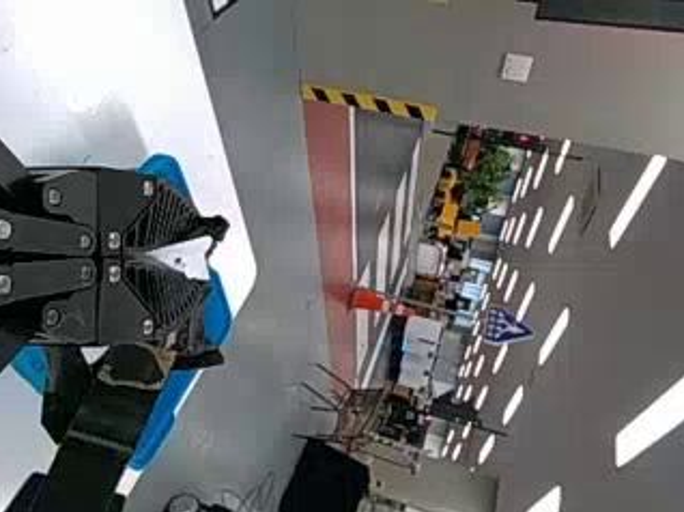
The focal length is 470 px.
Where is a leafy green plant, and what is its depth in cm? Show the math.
Pixel: (482, 179)
Edge pixels: (476, 214), (491, 151)
Apparent size = sqrt((491 - 476)^2 + (214 - 151)^2) = 65 px
True size: about 137.3 cm
Depth = focal length * true size / apparent size = 470 * 137.3 / 65 = 992.8 cm
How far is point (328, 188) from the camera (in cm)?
368.3
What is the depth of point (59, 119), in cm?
42.5
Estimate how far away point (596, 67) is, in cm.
210.8
